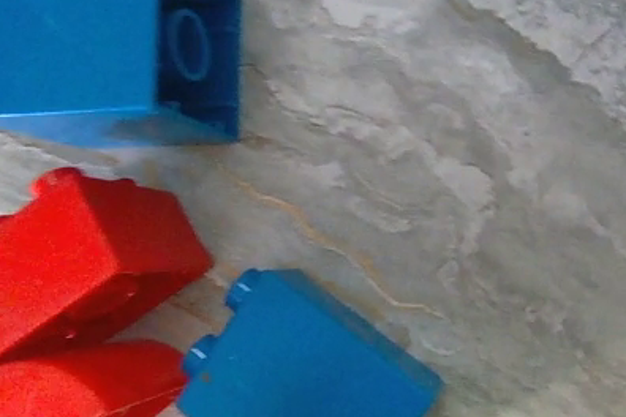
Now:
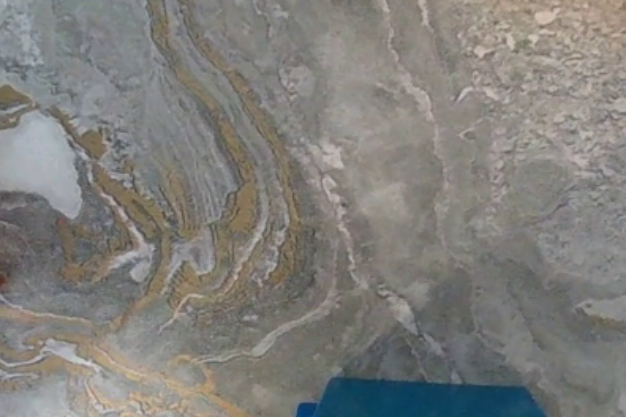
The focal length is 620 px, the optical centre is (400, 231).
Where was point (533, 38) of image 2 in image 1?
out of view
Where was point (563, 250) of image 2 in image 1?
out of view
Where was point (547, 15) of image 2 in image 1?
out of view
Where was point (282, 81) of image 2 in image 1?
out of view
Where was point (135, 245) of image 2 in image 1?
out of view
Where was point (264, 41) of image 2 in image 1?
out of view
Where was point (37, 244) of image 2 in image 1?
out of view
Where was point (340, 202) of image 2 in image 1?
out of view
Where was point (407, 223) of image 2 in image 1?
out of view
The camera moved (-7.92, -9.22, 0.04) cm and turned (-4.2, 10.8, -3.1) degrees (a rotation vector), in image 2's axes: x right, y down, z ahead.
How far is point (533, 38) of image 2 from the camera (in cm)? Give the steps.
Match in image 1: out of view, so can't triangulate
Depth by eye ≈ 11.7 cm
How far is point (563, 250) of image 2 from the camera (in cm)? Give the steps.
Match in image 1: out of view, so can't triangulate
Depth by eye ≈ 11.9 cm
